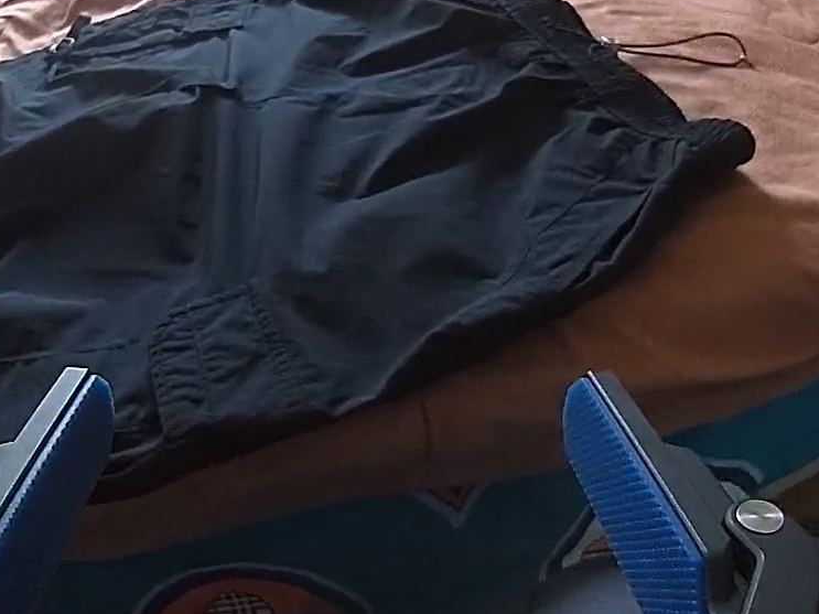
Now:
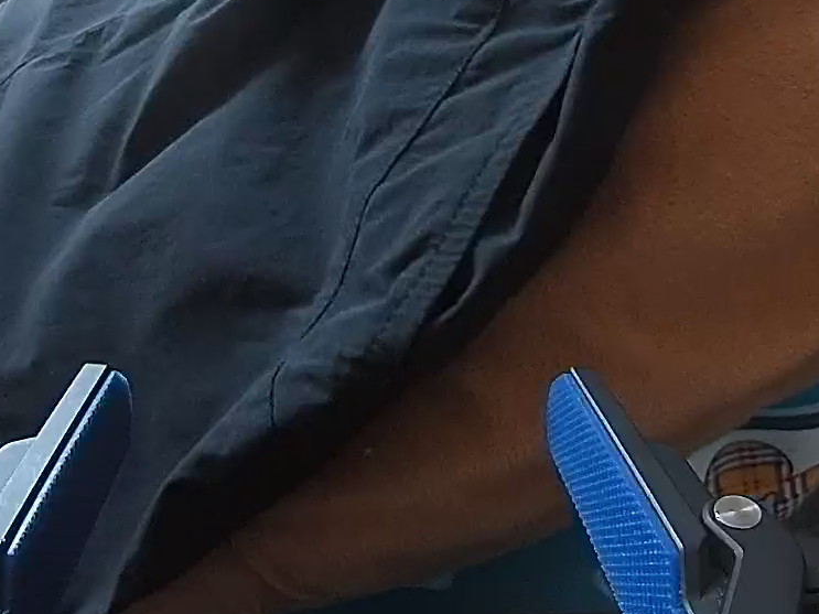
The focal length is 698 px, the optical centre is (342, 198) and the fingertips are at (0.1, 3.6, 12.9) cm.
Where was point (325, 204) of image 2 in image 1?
[503, 236]
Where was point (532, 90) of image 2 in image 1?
[622, 210]
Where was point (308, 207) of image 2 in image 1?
[493, 235]
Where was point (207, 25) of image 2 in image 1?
[436, 124]
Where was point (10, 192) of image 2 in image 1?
[287, 175]
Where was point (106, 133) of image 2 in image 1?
[352, 164]
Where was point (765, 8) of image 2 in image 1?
[739, 204]
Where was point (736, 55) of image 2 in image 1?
[718, 223]
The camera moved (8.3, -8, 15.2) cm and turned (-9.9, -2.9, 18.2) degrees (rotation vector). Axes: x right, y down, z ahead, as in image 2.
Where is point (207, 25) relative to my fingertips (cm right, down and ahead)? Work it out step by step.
Same point in image 1: (436, 124)
Lens distortion: small
Without the rotation = (436, 124) rotated by (9.9, 2.9, -18.2) degrees = (427, -34)
Parallax in x = 427 - 207 = 220 px
Pixels from centre = 427 - 342 = 85 px
Depth = (focal length * move right - pixels from centre * move ahead) / parallax = (698 * 8.3 - 85 * 15.2) / 220 = (5793.4 - 1292) / 220 = 4501.4 / 220 = 20.5 cm
Right of the camera ≈ -4.1 cm
Down from the camera ≈ -5.3 cm
From the fingertips = (right, down, depth) - fingertips = (-4.1, -5.3, 20.5) - (0.1, 3.6, 12.9) = (-4.2, -8.9, 7.6) cm
Would closing now pinch that exact spot? no
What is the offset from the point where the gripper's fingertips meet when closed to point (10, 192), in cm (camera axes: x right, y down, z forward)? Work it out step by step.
Same point in image 1: (287, 175)
Lens distortion: too large to triangulate
Depth by eye ≈ 20.6 cm
Right of the camera ≈ -10.7 cm
Down from the camera ≈ -0.2 cm
From the fingertips = (right, down, depth) - fingertips = (-10.7, -0.2, 20.6) - (0.1, 3.6, 12.9) = (-10.8, -3.8, 7.7) cm
Would closing now pinch that exact spot? no
